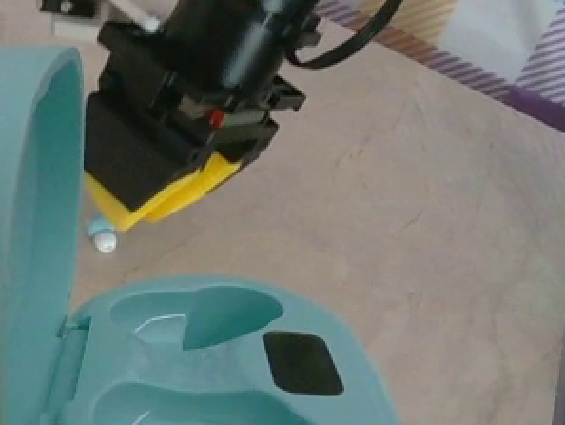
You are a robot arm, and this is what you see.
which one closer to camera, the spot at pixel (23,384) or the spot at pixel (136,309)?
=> the spot at pixel (23,384)
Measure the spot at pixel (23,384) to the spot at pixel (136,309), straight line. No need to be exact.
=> approx. 3 centimetres
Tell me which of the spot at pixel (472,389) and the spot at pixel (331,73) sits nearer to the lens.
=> the spot at pixel (472,389)
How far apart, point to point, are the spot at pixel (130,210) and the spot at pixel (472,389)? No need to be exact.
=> approx. 22 centimetres
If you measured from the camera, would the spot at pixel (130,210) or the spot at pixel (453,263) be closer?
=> the spot at pixel (130,210)
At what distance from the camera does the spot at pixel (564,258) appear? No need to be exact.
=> approx. 55 centimetres
